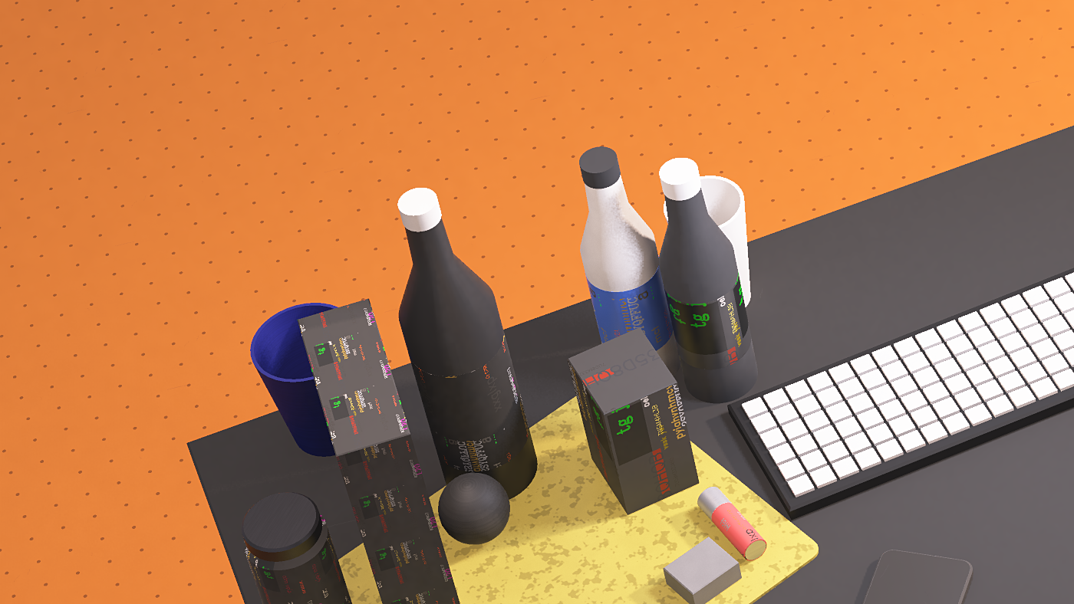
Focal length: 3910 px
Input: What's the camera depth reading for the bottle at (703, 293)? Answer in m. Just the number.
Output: 3.06
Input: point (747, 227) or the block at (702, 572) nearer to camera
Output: block at (702, 572)
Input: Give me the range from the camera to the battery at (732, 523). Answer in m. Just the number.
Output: 3.02
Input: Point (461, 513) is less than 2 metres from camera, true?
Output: No.
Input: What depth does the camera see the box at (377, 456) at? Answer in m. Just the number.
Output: 2.89
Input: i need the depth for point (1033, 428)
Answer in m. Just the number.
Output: 3.07
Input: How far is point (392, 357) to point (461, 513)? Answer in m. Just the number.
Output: 1.09
